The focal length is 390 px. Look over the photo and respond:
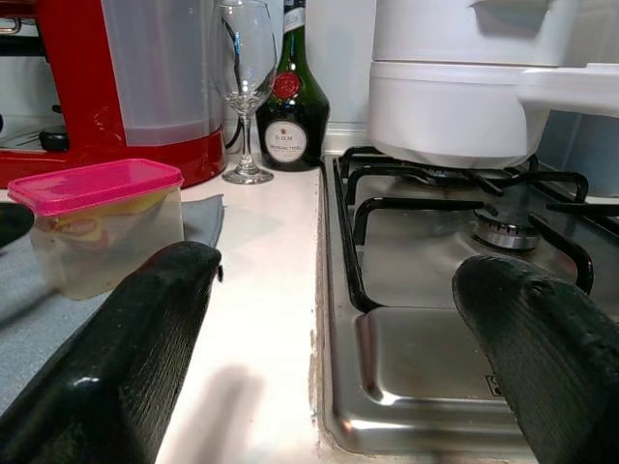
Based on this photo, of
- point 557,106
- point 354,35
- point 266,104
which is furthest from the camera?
point 354,35

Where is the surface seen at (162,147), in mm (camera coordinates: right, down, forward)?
(-158, -89, 421)

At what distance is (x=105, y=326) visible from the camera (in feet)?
0.205

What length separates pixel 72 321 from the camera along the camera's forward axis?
0.210m

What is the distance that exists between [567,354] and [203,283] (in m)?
0.071

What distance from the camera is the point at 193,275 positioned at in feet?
0.274

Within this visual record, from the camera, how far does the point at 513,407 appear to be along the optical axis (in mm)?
80

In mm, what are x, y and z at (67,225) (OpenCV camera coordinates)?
(-132, -2, 212)

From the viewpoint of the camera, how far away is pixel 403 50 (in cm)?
37.3

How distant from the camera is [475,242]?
306mm

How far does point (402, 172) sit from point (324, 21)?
30.1 centimetres

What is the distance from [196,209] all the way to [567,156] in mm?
446

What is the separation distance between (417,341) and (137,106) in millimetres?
361

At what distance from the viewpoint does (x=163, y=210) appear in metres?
0.254

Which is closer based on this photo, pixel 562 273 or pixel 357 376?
pixel 357 376

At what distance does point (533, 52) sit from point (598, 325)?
0.356m

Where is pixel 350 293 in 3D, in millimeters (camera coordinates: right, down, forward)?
(25, 39, 236)

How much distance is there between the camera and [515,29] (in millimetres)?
328

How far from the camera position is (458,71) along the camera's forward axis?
1.145ft

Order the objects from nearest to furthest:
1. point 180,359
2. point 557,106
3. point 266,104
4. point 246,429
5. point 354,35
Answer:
point 180,359
point 246,429
point 557,106
point 266,104
point 354,35

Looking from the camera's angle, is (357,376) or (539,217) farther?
(539,217)

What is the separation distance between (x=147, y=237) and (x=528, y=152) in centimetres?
36.3

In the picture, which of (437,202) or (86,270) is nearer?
(86,270)
